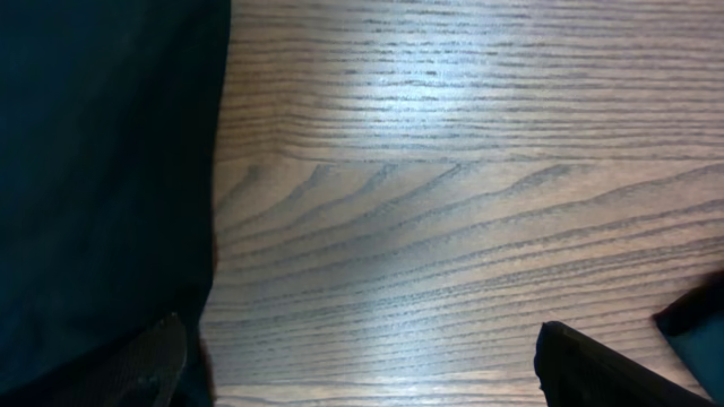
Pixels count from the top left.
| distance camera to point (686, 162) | 7.1 inches. |
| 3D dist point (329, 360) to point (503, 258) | 4.2 inches. |
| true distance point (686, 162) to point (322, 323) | 7.9 inches. |
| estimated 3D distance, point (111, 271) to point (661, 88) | 10.6 inches. |
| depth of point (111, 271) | 6.7 inches. |
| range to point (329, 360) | 7.8 inches. |
